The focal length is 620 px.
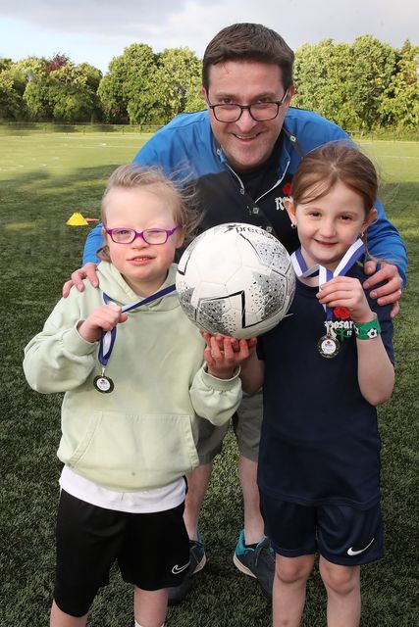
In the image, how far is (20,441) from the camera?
3.53 meters

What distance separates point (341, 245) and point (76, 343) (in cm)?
80

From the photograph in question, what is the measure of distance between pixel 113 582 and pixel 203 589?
1.23 ft

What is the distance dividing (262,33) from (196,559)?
6.92ft

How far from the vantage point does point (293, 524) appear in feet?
6.50

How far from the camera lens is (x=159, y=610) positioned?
2.03 m

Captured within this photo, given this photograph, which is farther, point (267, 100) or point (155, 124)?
point (155, 124)

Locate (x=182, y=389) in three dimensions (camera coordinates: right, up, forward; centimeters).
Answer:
(-8, -23, 184)

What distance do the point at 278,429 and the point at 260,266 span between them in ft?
1.96

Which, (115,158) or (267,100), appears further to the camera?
(115,158)

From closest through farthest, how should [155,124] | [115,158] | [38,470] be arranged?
[38,470]
[115,158]
[155,124]

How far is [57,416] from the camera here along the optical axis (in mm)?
3801

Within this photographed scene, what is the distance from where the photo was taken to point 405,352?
16.1 ft

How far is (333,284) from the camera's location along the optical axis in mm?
1608

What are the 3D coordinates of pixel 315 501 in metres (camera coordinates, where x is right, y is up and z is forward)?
(0.33, -0.59, 1.93)

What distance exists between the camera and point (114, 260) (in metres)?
1.79

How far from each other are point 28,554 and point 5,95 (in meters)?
59.6

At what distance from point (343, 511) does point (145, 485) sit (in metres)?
0.62

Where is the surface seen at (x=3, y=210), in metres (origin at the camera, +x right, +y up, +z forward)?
(-3.58, 1.80, 10.76)

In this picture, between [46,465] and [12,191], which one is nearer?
[46,465]

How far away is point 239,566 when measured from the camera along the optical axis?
2.69 meters

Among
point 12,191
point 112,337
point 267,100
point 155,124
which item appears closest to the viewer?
point 112,337

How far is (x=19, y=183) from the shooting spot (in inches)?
565
